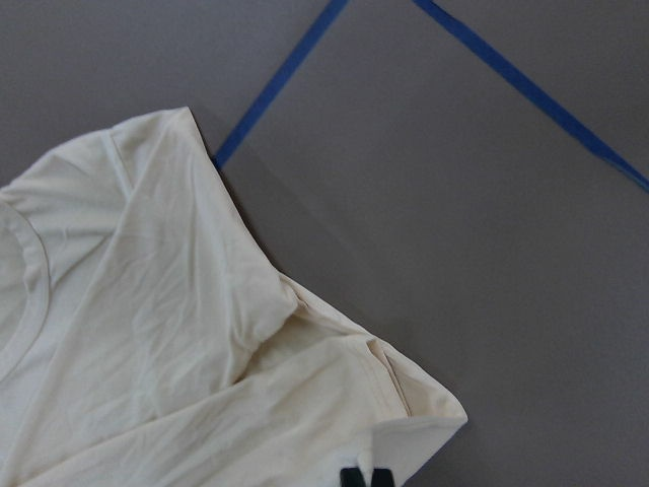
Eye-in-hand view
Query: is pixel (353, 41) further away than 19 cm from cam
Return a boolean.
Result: True
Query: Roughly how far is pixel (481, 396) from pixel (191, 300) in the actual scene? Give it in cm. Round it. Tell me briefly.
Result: Straight-line distance, pixel (481, 396) to pixel (191, 300): 22 cm.
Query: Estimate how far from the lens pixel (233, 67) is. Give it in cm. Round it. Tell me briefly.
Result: The camera is separated from pixel (233, 67) by 33 cm.
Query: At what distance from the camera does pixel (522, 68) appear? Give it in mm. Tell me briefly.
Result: Measured from the camera, pixel (522, 68) is 303 mm away.
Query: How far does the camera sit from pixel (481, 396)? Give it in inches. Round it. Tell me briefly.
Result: Pixel (481, 396) is at a depth of 13 in.
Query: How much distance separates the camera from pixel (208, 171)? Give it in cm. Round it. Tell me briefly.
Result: The camera is separated from pixel (208, 171) by 32 cm.
